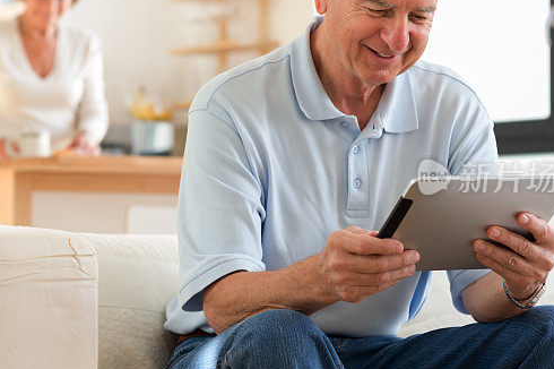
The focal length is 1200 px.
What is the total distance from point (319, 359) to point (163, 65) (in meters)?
4.50

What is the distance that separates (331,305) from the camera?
188cm

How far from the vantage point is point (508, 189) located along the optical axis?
1594 mm

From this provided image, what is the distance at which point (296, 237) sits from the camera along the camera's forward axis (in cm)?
187

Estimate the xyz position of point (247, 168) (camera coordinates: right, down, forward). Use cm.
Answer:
(-5, -3, 185)

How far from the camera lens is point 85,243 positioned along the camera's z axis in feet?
5.23

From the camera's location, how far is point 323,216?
1.89 metres

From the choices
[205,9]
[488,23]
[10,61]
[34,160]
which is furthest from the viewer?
[205,9]

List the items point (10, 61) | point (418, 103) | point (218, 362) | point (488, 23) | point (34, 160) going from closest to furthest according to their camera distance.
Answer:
point (218, 362)
point (418, 103)
point (34, 160)
point (10, 61)
point (488, 23)

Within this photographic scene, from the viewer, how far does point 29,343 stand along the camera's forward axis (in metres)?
1.50

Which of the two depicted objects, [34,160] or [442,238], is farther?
[34,160]

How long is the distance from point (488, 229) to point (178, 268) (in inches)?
25.1

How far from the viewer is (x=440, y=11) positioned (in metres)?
5.16

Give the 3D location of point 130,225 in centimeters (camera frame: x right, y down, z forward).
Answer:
(-44, 13, 362)

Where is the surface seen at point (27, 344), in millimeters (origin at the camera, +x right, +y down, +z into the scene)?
(-313, 201, 1493)

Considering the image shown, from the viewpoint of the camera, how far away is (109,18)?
590 cm

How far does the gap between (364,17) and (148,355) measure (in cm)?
65

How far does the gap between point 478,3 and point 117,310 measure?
3.38 meters

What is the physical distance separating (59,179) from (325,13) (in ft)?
5.52

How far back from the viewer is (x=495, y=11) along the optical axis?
4.92 meters

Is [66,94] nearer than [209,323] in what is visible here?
No

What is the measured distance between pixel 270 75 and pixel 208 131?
17 cm

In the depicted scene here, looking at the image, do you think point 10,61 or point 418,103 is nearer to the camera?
point 418,103
